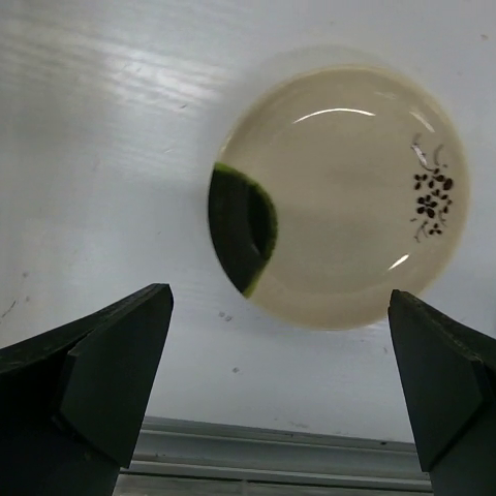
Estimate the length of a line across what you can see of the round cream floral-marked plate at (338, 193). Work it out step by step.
Physical size: about 15.8 cm
Edge pixels: (226, 273), (447, 120)
Size in the image = sqrt((447 - 226)^2 + (273 - 120)^2) = 269 px
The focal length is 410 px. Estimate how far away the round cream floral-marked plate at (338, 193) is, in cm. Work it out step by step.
Depth = focal length * physical size / size in the image = 410 * 15.8 / 269 = 24.1 cm
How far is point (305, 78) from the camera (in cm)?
21.9
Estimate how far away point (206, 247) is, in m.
0.242
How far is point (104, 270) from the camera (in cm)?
23.8
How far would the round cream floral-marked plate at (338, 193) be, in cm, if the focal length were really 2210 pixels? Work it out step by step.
Depth = focal length * physical size / size in the image = 2210 * 15.8 / 269 = 129.8 cm
